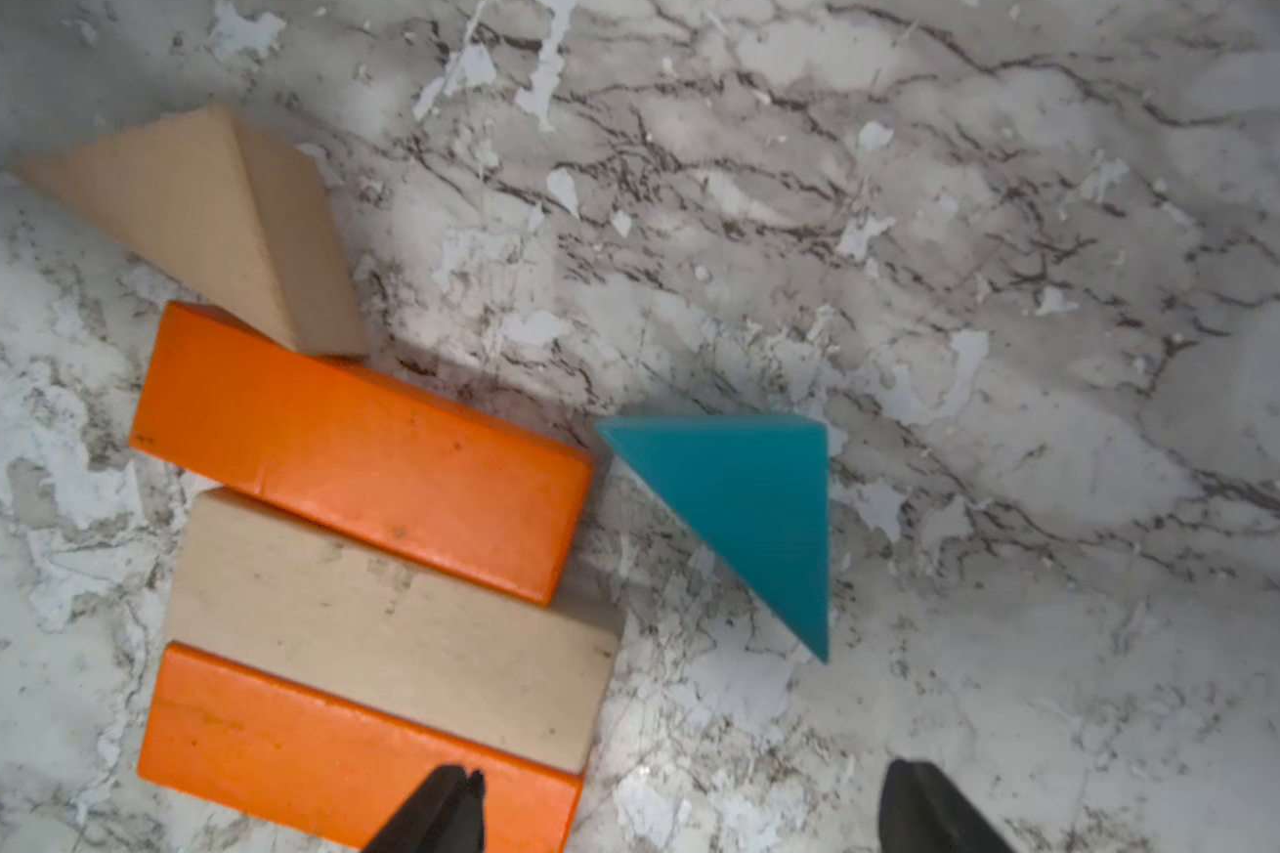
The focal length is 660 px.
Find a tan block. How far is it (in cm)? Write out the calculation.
Position in the image: (299, 603)
Edge pixels: (178, 563), (603, 695)
Apparent size = √((603 − 178)² + (695 − 563)²) = 445 px
Physical size ≈ 8.8 cm
Distance = focal length × physical size / apparent size = 660 × 8.8 / 445 = 13.1 cm
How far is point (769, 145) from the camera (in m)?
0.135
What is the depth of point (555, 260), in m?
0.138
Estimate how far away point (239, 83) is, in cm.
13.6
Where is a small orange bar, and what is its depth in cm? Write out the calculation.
Position in the image: (253, 742)
Edge pixels: (151, 708), (564, 845)
Apparent size = √((564 − 151)² + (845 − 708)²) = 435 px
Physical size ≈ 8.8 cm
Distance = focal length × physical size / apparent size = 660 × 8.8 / 435 = 13.4 cm
